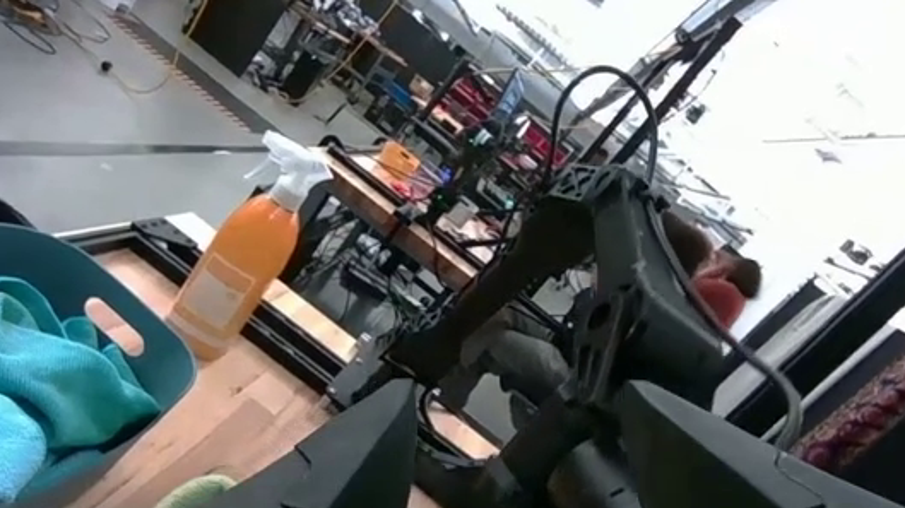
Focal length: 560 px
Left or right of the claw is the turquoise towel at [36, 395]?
left
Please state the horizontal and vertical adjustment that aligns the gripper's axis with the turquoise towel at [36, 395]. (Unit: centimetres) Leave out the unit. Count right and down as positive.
-27.3, 10.3
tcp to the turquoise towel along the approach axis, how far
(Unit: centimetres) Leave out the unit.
19.3
